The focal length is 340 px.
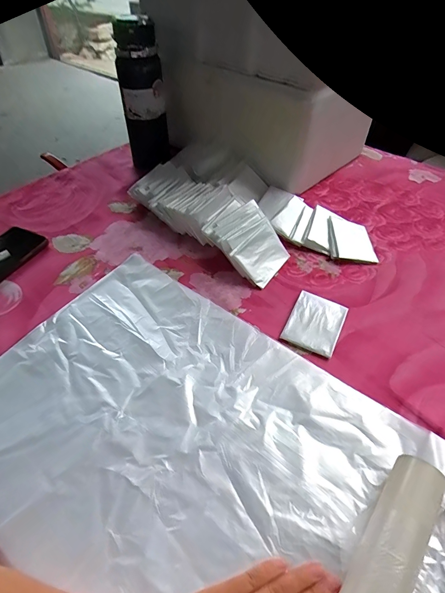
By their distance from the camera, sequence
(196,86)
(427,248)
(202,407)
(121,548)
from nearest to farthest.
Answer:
(121,548)
(202,407)
(427,248)
(196,86)

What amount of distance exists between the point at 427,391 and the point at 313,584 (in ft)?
0.73

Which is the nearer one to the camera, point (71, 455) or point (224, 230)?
point (71, 455)

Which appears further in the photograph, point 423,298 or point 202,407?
point 423,298

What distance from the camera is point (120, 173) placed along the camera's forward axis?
25.77 inches

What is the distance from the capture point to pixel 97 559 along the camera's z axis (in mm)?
267

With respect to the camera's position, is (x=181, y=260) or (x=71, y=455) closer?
(x=71, y=455)

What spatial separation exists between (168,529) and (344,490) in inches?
6.10

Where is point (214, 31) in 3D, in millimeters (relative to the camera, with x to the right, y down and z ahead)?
(-12, -405, 518)

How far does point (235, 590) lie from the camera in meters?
0.24

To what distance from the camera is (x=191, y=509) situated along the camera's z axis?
0.956ft

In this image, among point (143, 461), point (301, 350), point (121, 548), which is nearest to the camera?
point (121, 548)

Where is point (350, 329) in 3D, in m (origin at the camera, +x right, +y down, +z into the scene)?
(0.159, 0.041, 0.421)

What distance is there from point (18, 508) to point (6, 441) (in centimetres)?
6.6

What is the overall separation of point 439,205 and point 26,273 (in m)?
0.68

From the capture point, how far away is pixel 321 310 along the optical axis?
0.44m

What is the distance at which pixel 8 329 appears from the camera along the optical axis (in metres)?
0.41

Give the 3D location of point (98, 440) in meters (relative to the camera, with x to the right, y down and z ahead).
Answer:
(-0.120, 0.139, 0.329)

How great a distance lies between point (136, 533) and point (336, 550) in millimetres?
163

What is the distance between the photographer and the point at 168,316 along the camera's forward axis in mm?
427

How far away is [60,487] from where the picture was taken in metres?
0.30

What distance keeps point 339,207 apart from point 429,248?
0.16 metres

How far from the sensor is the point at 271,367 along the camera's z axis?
381 mm
